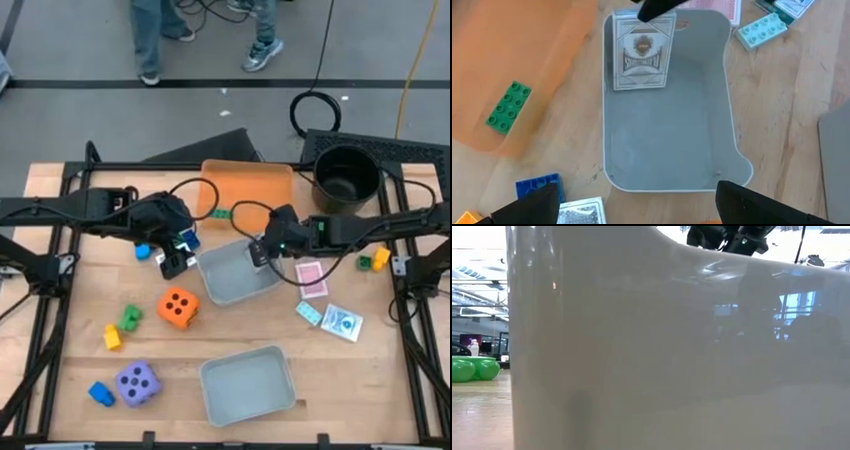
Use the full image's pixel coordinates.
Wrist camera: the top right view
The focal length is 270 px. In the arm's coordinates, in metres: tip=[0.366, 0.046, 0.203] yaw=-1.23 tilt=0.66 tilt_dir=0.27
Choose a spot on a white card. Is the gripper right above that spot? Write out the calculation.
White card: pixel (641, 52)
Where the gripper would land: (613, 214)
Gap right in the picture: about 0.030 m
Gap up in the picture: about 0.172 m
Picture right, in the arm's axes = (cos(yaw), sin(yaw)) = (cos(-1.23), sin(-1.23)) = (0.334, -0.942)
Picture up, in the arm's axes = (-sin(yaw), cos(yaw)) = (0.942, 0.334)
Move = gap right * picture right + gap up * picture up = 0.030 * (0.334, -0.942) + 0.172 * (0.942, 0.334) = (0.172, 0.029) m
New position = tip + move = (0.366, 0.046) + (0.172, 0.029) = (0.538, 0.075) m
Length of the move = sqrt(0.172^2 + 0.029^2) = 0.174 m
Lined up (within 0.02 m)? 0.174 >= 0.02, so no
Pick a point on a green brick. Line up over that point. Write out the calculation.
Green brick: pixel (508, 105)
Where the gripper would land: (613, 214)
Gap right in the picture: about -0.125 m
Gap up in the picture: about 0.125 m
Picture right, in the arm's axes = (cos(yaw), sin(yaw)) = (cos(-1.23), sin(-1.23)) = (0.334, -0.942)
Picture up, in the arm's axes = (-sin(yaw), cos(yaw)) = (0.942, 0.334)
Move = gap right * picture right + gap up * picture up = -0.125 * (0.334, -0.942) + 0.125 * (0.942, 0.334) = (0.076, 0.160) m
New position = tip + move = (0.366, 0.046) + (0.076, 0.160) = (0.442, 0.206) m
Length of the move = sqrt(0.076^2 + 0.160^2) = 0.177 m
Lined up already (within 0.02 m)? 0.177 >= 0.02, so no
